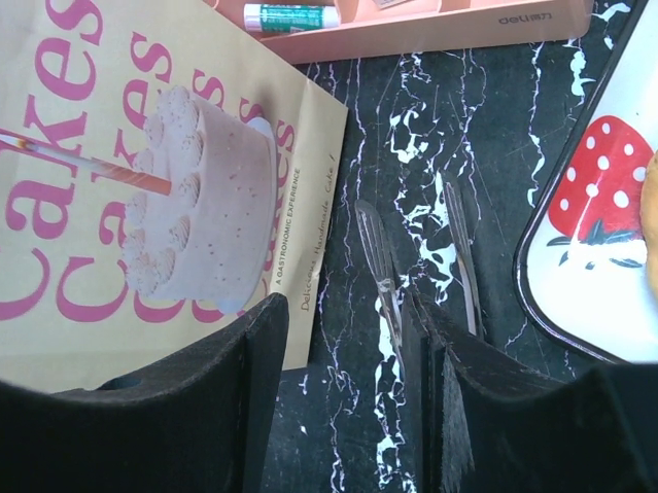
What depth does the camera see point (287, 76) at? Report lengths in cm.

Approx. 30.4 cm.

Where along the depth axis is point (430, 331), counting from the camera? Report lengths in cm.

Approx. 10.4 cm.

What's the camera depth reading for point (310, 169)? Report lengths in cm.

Approx. 33.2 cm.

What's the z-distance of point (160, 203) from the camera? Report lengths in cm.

Approx. 24.1 cm.

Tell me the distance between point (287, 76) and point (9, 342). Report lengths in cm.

Approx. 21.5 cm.

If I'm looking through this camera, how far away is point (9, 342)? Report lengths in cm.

Approx. 19.3 cm.

